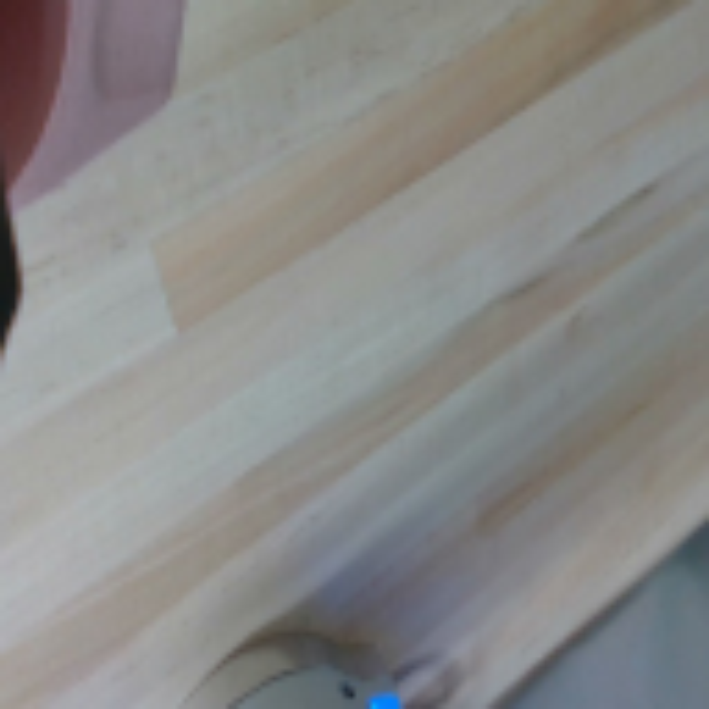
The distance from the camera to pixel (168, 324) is 29.5 centimeters.
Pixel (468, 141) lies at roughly 33.6 centimeters from the camera.
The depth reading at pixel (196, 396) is 31.4 centimeters.
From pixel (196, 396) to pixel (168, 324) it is 3.2 centimeters.
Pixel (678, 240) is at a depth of 44.3 centimeters.
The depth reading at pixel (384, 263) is 33.9 centimeters.
